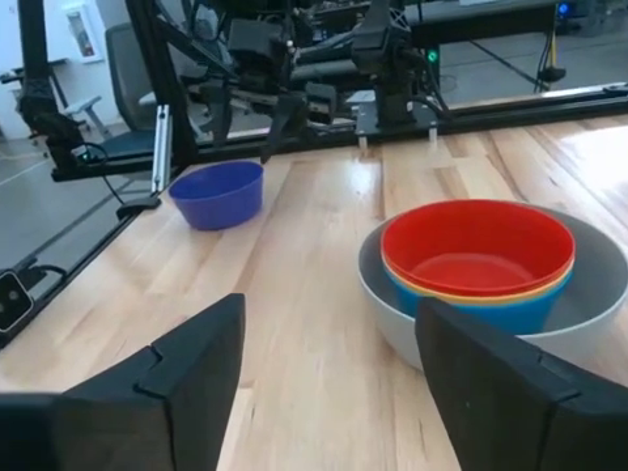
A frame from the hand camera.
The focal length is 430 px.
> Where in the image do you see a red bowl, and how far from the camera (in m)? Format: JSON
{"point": [479, 246], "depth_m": 0.328}
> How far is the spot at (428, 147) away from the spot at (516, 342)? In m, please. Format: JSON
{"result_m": 0.576}
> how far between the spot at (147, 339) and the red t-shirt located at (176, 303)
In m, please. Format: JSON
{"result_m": null}
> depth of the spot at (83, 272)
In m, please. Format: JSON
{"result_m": 0.448}
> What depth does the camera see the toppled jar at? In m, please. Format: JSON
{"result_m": null}
